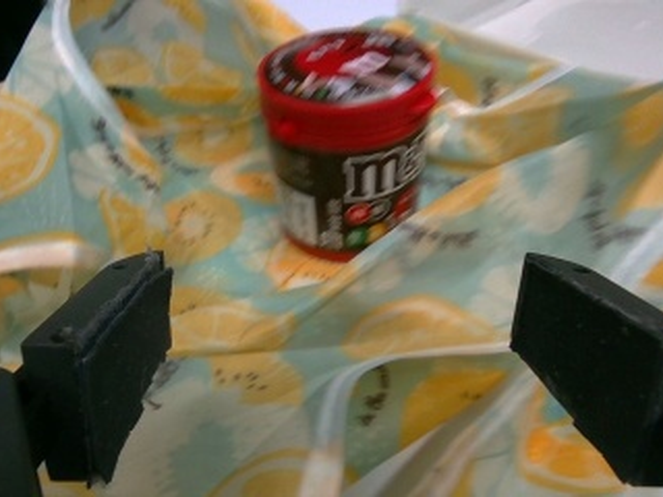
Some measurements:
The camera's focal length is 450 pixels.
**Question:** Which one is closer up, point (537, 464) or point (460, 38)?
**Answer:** point (537, 464)

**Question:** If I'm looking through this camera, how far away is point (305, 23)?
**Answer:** 38.3 centimeters

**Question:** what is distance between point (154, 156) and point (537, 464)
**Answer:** 22.8 centimeters

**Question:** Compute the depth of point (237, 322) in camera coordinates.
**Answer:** 14.5 centimeters

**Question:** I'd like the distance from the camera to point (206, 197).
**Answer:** 22.3 centimeters

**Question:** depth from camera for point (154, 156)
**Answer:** 24.8 centimeters

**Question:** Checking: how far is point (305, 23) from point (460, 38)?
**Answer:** 17.0 centimeters

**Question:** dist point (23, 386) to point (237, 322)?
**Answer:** 8.4 centimeters

